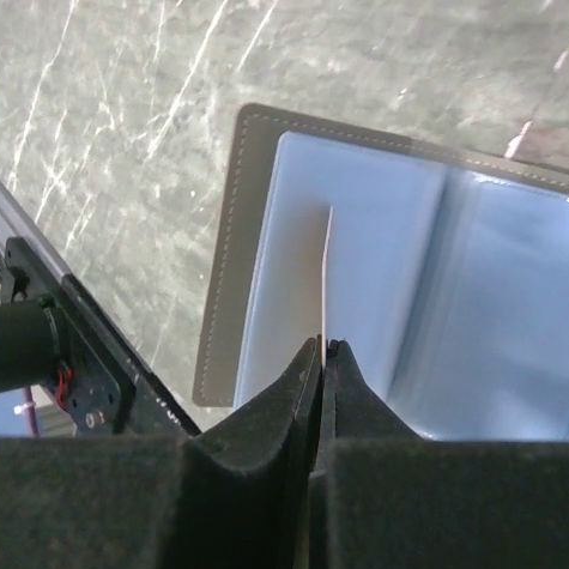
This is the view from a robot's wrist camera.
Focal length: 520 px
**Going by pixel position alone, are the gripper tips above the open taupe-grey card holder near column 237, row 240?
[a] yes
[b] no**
[b] no

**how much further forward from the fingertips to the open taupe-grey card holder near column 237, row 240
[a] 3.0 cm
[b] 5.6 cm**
[a] 3.0 cm

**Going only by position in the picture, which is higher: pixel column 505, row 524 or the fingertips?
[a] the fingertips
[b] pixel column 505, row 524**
[a] the fingertips

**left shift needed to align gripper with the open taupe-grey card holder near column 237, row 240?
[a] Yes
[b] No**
[a] Yes

